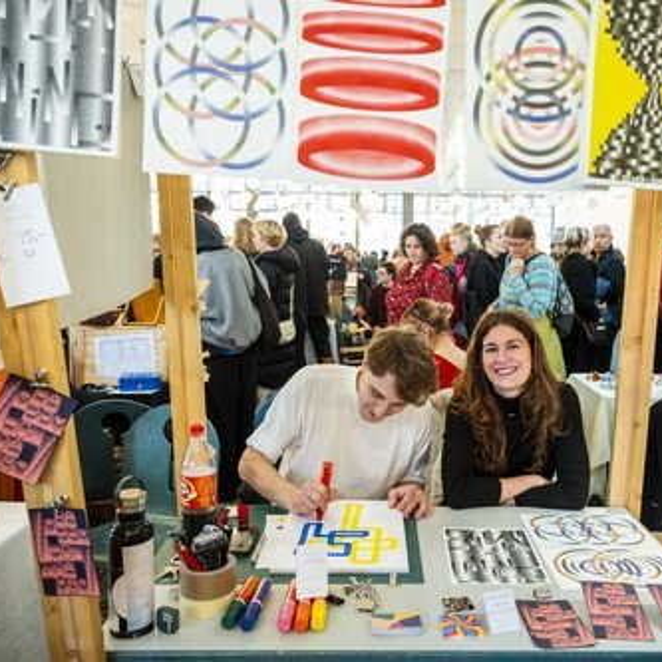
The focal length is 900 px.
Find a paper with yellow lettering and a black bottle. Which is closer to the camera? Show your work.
Paper with yellow lettering: pixel (342, 539), depth ≈ 178.4 cm
Black bottle: pixel (132, 563), depth ≈ 140.6 cm
Depths: 140.6 < 178.4
Closer: black bottle
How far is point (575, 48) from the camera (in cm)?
140.4
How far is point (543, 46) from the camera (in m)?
1.401
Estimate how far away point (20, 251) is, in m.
1.249
